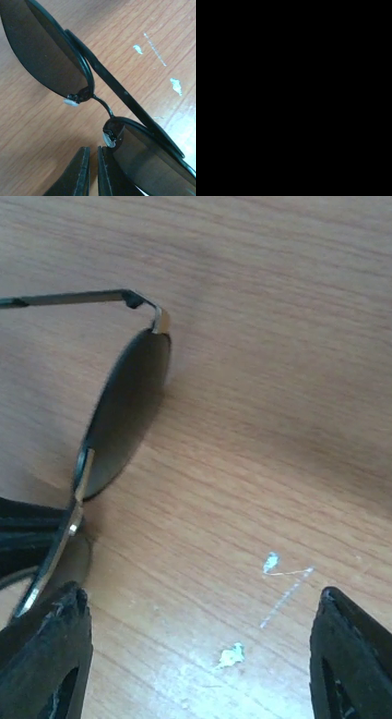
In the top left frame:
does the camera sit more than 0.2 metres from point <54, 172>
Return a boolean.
false
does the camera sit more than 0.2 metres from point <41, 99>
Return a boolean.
false
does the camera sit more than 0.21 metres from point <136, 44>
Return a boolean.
false
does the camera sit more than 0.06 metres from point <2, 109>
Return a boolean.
true
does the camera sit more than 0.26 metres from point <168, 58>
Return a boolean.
false
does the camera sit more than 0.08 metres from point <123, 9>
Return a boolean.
true
